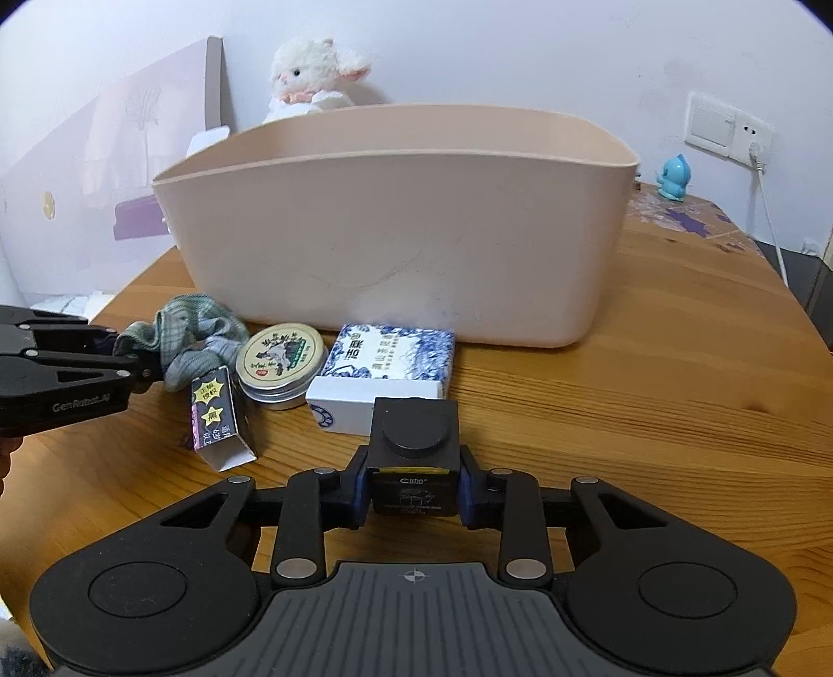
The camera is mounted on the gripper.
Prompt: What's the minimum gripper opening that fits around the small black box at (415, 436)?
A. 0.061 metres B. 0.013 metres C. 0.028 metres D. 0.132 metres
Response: C

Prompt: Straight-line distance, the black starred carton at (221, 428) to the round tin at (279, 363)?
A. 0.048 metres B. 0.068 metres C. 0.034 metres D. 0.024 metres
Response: A

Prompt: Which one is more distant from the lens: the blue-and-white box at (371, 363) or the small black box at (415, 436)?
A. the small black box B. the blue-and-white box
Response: B

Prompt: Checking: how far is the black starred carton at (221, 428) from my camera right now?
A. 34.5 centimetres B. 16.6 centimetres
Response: B

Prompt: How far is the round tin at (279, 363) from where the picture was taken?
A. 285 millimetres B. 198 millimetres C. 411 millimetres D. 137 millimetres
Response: B

